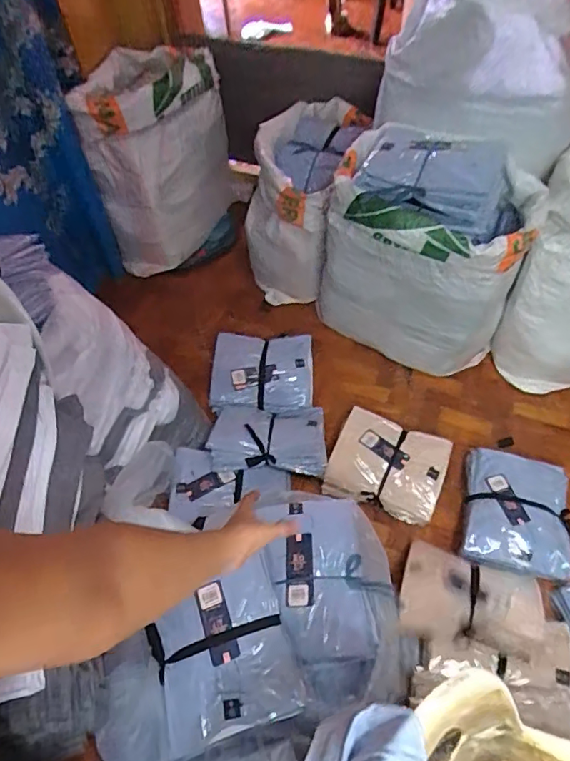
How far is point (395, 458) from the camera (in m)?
1.21
